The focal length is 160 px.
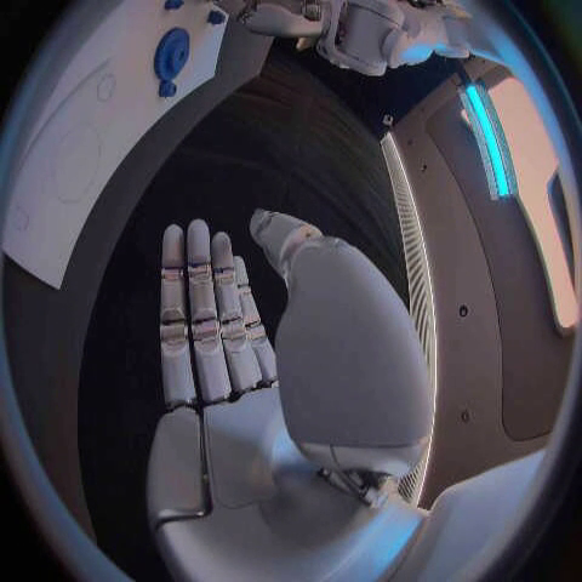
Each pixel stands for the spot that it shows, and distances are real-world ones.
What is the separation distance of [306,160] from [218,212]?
0.553 m

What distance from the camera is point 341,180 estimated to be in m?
0.891

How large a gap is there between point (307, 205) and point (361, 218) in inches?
17.11

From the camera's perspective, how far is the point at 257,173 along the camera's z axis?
593 millimetres

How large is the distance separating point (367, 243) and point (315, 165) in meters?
0.466

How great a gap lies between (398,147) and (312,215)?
2.059 m

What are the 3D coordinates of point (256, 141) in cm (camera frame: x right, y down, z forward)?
(-13.7, -55.6, 63.2)

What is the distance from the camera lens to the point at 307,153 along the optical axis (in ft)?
2.589

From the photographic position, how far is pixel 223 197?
504mm

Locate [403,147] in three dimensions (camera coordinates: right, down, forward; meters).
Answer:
(1.509, -1.488, 1.479)

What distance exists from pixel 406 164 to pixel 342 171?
1307 millimetres

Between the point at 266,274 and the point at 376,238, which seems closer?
the point at 266,274

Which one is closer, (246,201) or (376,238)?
(246,201)

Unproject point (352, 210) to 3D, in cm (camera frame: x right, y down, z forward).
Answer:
(38.7, -37.9, 87.2)

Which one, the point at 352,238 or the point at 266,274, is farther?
the point at 352,238

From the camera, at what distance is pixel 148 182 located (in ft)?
0.697

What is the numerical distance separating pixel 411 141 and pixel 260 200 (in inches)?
86.96

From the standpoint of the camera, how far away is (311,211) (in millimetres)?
691

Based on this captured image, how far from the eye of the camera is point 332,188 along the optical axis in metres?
0.823

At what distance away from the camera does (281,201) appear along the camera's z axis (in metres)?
0.621

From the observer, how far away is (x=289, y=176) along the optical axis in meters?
0.673
